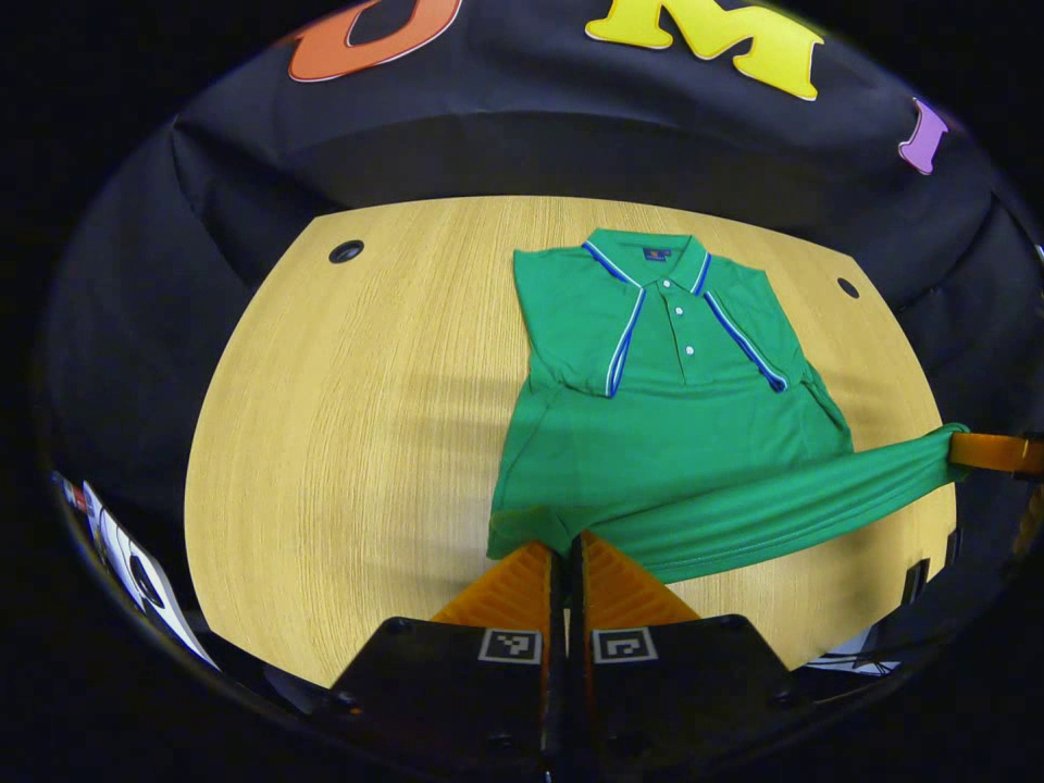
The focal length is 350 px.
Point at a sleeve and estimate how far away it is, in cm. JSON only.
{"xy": [580, 308], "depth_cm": 35.2}
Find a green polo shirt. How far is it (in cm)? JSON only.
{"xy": [676, 433], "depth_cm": 29.0}
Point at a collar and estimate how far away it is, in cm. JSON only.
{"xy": [613, 246], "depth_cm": 40.6}
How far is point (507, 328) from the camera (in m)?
0.332
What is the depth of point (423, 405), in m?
0.285
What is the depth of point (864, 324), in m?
0.409
